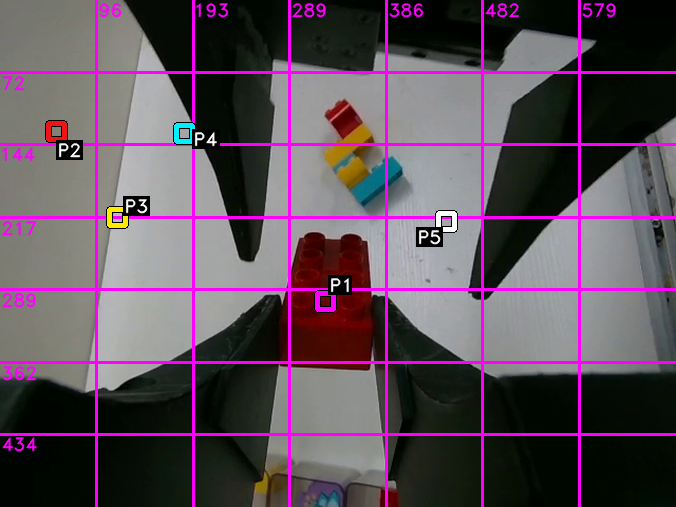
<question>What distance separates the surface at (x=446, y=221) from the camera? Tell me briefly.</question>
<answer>The surface at (x=446, y=221) sits about 18.6 inches away.</answer>
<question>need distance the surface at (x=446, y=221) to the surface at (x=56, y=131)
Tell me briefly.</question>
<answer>About 21.5 inches, straight-line.</answer>
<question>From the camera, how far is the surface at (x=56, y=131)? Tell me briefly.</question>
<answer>Its depth is about 22.6 inches.</answer>
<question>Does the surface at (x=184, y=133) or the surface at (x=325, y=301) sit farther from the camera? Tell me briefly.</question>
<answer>The surface at (x=184, y=133) is the more distant one.</answer>
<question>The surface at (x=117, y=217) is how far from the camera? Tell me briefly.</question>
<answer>Depth: 25.3 inches.</answer>
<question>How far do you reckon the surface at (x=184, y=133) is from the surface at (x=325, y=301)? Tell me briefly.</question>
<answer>That's roughly 23.1 inches.</answer>
